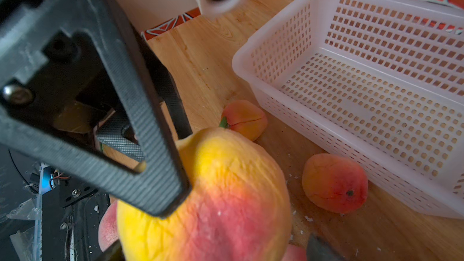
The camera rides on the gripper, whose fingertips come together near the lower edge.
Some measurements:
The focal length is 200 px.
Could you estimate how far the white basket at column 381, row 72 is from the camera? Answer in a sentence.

The depth is 36.4 cm.

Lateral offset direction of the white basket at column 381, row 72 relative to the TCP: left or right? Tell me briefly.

Hmm, right.

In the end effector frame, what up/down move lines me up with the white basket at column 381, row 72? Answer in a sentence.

The white basket at column 381, row 72 is 2.0 cm up.

